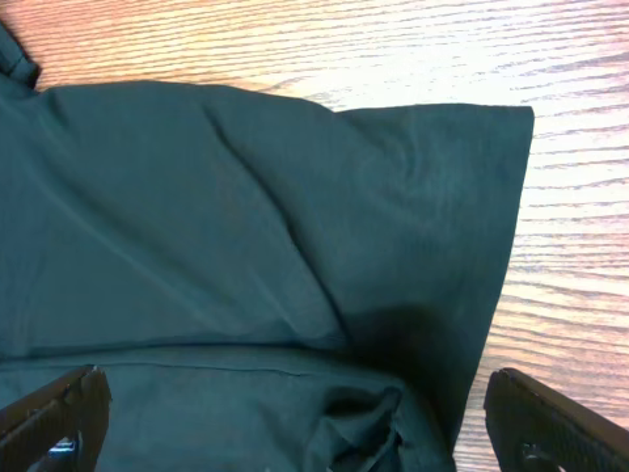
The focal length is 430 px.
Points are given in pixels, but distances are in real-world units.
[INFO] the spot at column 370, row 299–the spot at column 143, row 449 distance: 20.5 centimetres
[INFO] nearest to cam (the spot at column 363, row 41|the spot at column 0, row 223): the spot at column 363, row 41
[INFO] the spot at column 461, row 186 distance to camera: 25.6 centimetres
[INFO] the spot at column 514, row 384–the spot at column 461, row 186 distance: 18.6 centimetres
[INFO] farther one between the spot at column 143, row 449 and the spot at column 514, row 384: the spot at column 143, row 449
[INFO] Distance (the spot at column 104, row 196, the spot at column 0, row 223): 10.8 centimetres
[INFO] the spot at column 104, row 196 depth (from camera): 31.7 centimetres
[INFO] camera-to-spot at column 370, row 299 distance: 27.0 centimetres
